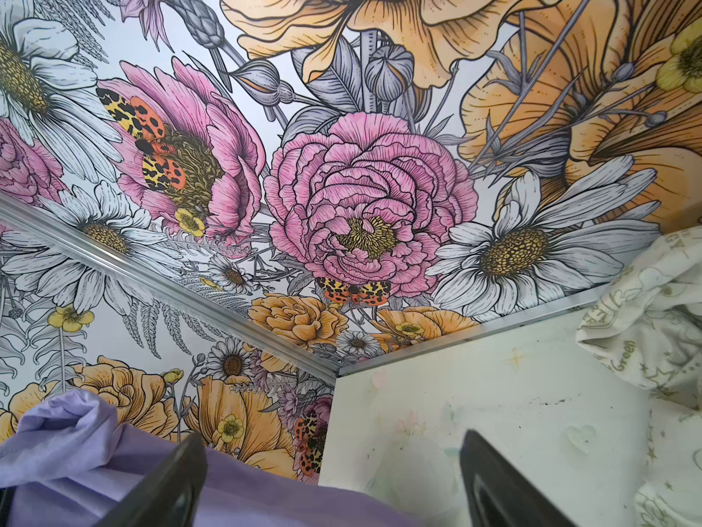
Give the two-axis move, ignoring depth, that centers the gripper on the lavender cloth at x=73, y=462. (Unit: m) Positive means right and up.
(-0.243, -0.181)

How far forward, along the gripper's axis, is the lavender cloth from the tips of the jaws in m?
0.117

